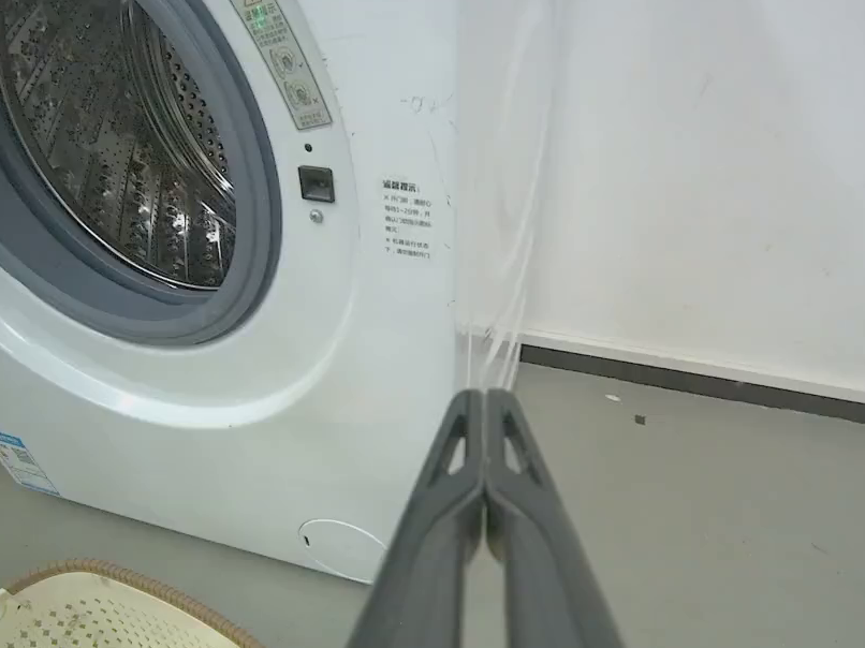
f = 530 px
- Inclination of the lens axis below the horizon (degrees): 33 degrees
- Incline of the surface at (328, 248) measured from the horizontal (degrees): 88 degrees
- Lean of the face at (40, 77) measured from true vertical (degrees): 2 degrees
